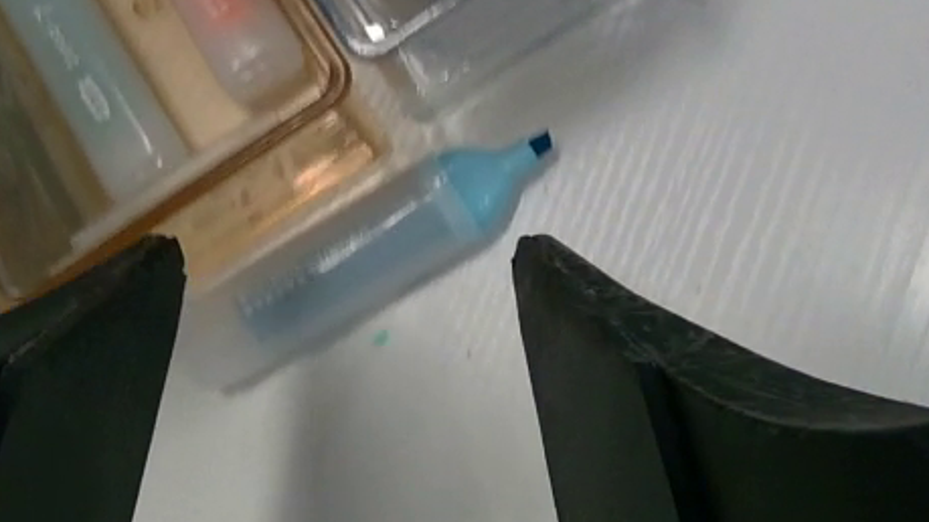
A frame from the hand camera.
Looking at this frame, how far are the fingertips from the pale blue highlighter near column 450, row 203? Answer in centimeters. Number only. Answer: 4.8
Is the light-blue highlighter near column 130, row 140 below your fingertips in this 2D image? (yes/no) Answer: no
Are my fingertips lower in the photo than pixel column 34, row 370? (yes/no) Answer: no
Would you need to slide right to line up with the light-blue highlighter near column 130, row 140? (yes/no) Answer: no
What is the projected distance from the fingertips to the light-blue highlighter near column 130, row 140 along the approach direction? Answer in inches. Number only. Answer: 1.8
